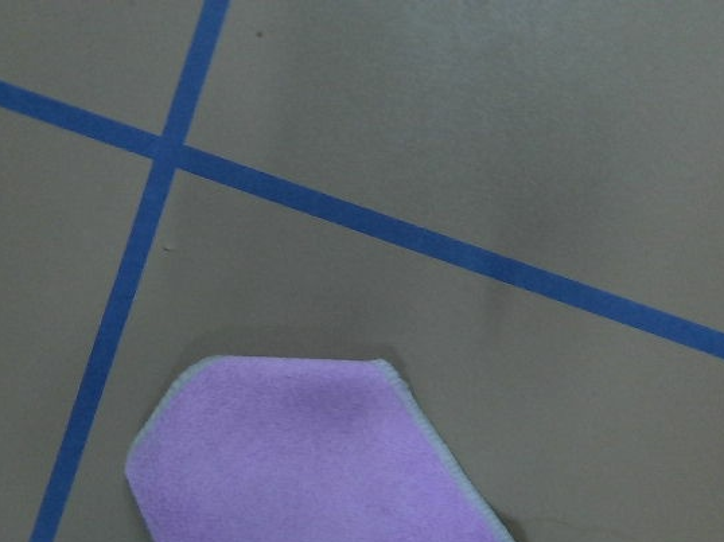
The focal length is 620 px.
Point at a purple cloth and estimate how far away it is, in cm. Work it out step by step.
Pixel: (312, 514)
Endpoints: (137, 500), (482, 500)
Size in the image = 482 - 137 = 345 px
Real size: about 14.2 cm
Distance = focal length * real size / size in the image = 620 * 14.2 / 345 = 25.5 cm
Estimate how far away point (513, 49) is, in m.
0.248
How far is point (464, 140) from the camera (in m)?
0.252
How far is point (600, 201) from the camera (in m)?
0.252
